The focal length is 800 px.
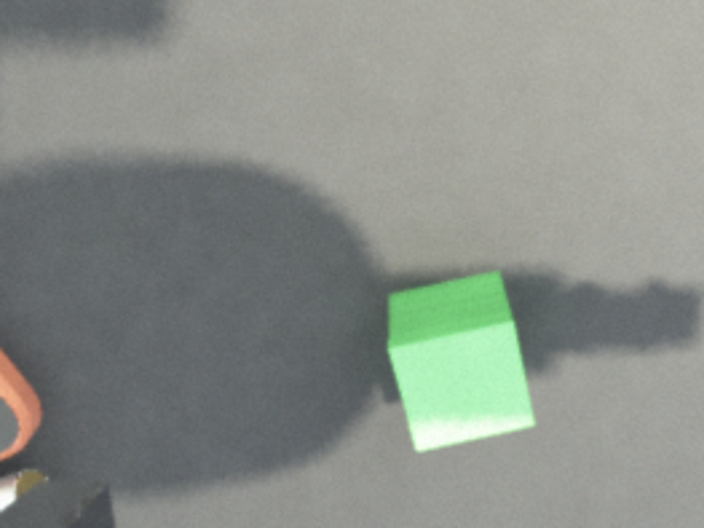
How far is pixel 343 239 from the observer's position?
0.180 m

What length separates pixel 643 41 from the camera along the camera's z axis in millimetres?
159

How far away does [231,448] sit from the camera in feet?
0.666

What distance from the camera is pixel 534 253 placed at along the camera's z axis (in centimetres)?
17.8

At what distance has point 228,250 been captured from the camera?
0.599 feet

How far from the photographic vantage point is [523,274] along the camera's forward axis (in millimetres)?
181

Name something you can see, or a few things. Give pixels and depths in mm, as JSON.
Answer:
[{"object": "cube", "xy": [459, 360], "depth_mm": 161}]
